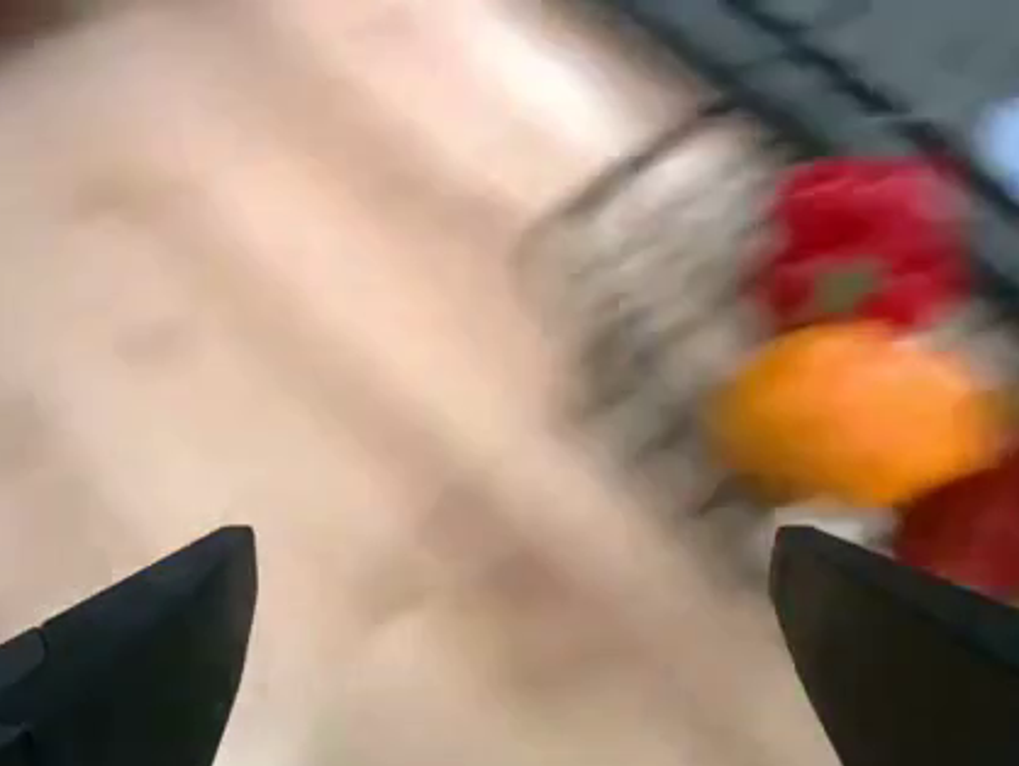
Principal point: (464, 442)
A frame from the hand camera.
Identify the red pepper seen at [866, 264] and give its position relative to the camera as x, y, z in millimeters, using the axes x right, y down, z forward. (147, -61, 286)
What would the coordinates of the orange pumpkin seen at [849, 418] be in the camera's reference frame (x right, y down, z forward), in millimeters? (132, -5, 270)
